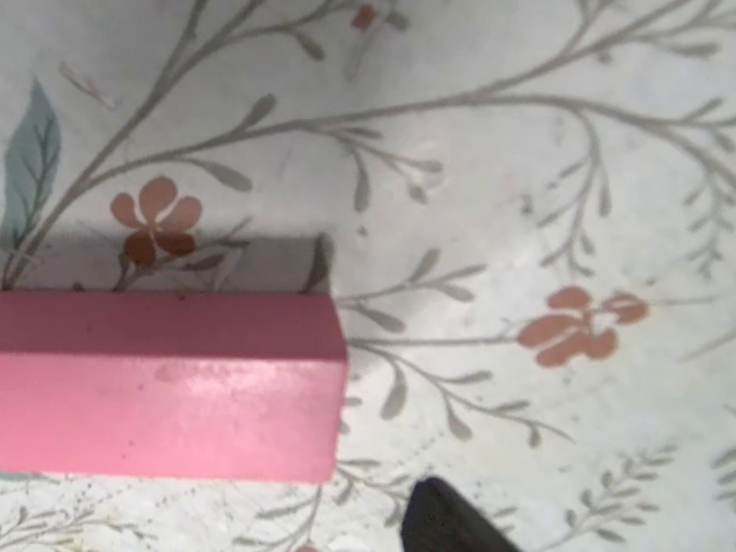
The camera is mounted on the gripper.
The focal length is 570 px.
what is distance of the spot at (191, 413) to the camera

About 3.7 in

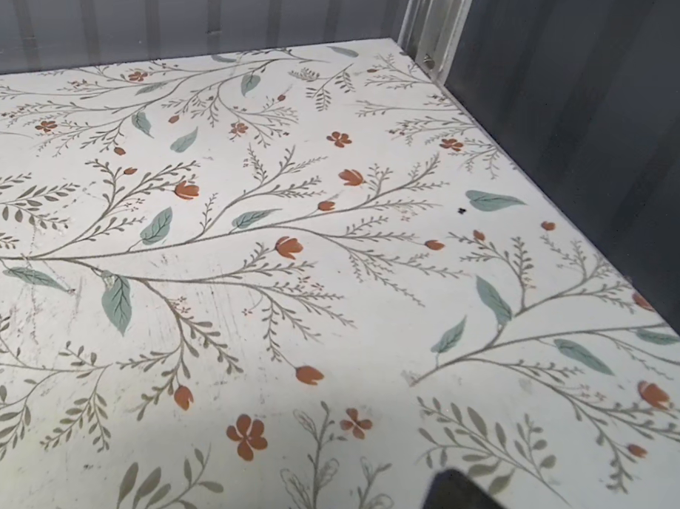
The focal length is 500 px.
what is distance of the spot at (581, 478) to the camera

About 9.3 in

